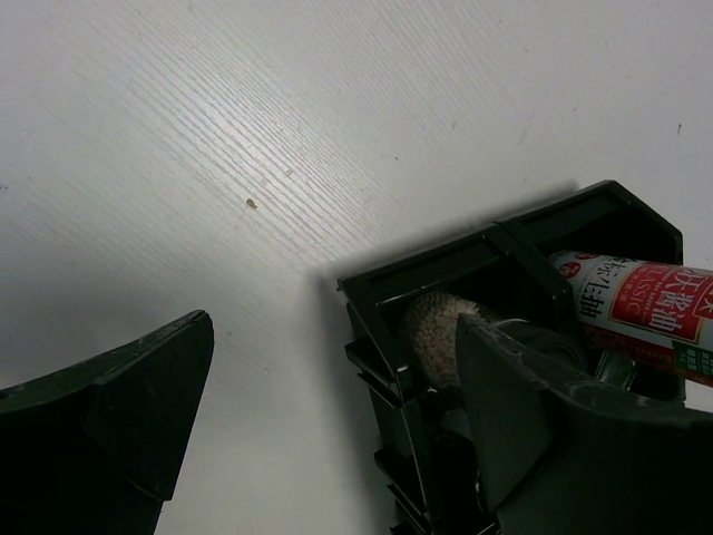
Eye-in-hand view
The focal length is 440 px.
Moving forward 12 cm along where it's aimed, does the hand stay short of the red label at (660, 298)? (yes/no)

No

